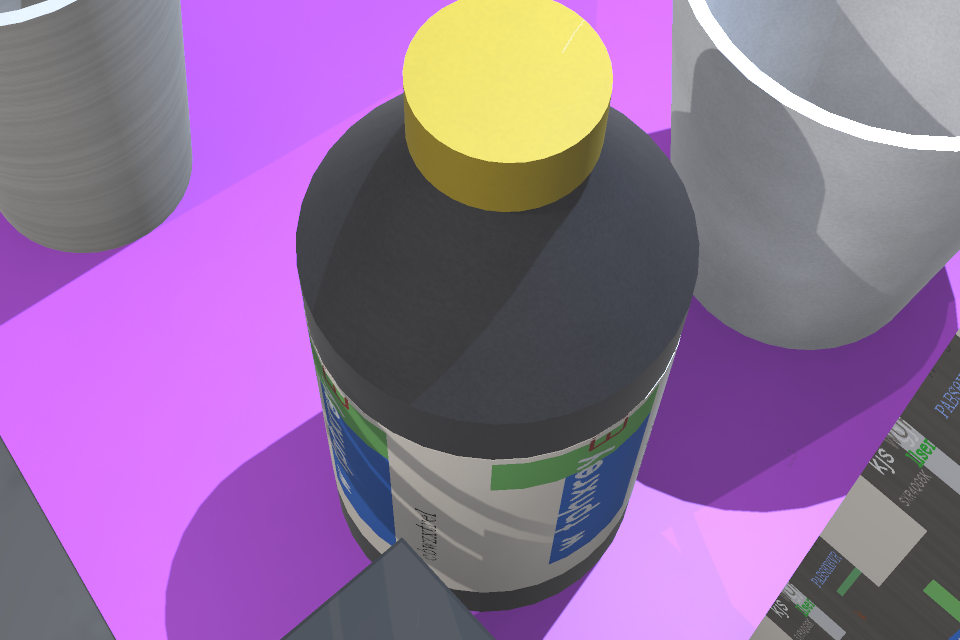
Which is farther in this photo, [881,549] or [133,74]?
[133,74]

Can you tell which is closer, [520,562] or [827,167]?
[827,167]

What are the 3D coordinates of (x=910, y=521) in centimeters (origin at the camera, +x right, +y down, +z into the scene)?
(6.7, 3.2, 23.5)

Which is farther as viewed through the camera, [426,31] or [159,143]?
[159,143]

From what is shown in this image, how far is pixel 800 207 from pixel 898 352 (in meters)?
0.085

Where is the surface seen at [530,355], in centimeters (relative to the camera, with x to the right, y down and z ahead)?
(0.8, 0.6, 23.4)

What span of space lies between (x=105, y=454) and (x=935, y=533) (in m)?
0.196

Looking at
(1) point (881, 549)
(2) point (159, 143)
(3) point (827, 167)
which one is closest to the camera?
(1) point (881, 549)

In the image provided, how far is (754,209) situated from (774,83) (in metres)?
0.043

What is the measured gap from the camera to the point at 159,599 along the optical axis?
0.334 m

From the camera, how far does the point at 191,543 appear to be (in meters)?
0.340

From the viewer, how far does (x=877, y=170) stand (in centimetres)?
27.3

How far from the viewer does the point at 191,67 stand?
1.312ft

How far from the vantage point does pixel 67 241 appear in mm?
367

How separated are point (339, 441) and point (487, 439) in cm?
5.1

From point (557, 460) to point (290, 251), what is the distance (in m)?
0.138

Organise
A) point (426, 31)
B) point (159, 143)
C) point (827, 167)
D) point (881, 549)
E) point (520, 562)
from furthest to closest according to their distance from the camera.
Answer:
point (159, 143), point (520, 562), point (827, 167), point (881, 549), point (426, 31)

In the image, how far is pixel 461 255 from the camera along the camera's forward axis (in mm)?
227

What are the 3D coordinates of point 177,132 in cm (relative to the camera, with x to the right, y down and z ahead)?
(-7.2, -4.4, 35.6)

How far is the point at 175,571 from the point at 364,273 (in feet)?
0.421

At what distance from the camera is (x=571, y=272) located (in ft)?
0.754

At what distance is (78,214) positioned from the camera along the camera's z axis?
353mm

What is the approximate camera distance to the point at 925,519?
9.10 inches
